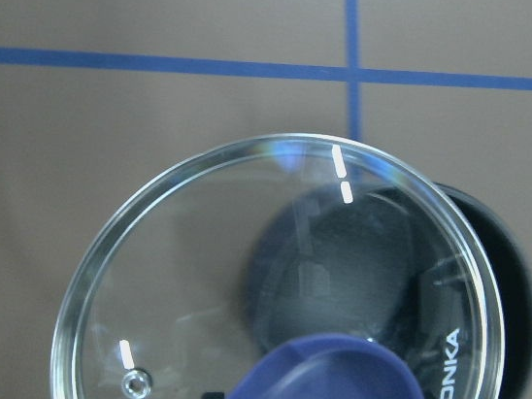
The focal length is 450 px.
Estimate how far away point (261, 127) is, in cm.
31.2
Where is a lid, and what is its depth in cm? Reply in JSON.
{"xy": [367, 273], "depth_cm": 25.2}
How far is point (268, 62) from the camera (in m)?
0.311
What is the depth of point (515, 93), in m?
0.358
